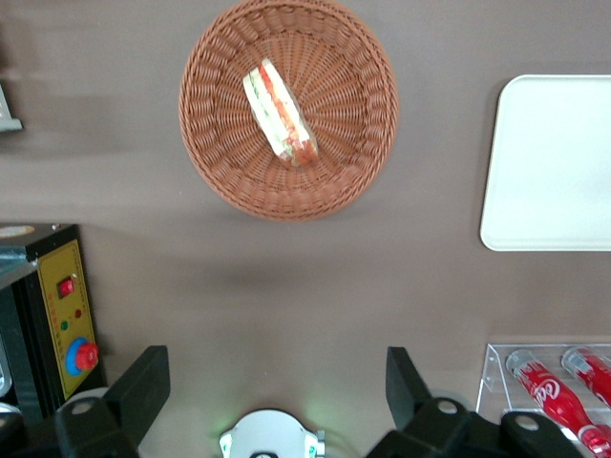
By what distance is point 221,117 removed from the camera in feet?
1.771

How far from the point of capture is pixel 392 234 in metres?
0.605

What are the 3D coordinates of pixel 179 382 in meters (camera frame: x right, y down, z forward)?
(-0.239, 0.276, 0.687)

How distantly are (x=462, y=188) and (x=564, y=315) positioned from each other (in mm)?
309

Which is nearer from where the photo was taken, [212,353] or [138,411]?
[138,411]

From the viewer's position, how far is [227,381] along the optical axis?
27.05 inches

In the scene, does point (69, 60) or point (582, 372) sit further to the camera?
point (582, 372)

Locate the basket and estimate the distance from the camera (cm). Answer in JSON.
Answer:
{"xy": [220, 161], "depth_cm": 54.5}

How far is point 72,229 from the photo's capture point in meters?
0.581

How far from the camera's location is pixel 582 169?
57.3 cm

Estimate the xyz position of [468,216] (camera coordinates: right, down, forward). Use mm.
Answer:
(258, -29, 596)

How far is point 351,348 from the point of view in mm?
668

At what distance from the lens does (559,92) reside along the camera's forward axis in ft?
1.771

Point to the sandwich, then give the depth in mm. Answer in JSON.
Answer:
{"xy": [278, 113], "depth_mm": 454}

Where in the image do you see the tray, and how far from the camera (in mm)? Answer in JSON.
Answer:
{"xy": [554, 161], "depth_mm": 569}

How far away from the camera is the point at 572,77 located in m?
0.534

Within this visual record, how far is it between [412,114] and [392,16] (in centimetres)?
13.6

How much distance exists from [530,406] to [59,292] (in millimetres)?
846

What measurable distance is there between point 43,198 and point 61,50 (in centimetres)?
22.6

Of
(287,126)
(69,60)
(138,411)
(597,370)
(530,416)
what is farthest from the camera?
(597,370)
